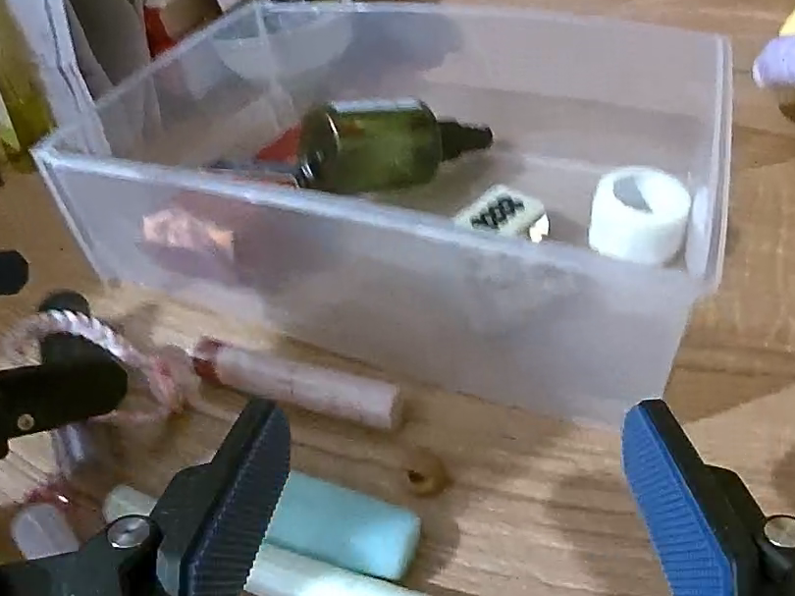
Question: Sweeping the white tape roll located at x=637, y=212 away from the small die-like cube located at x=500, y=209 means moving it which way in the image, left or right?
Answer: right

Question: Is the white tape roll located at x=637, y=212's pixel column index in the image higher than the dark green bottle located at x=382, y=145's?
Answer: yes

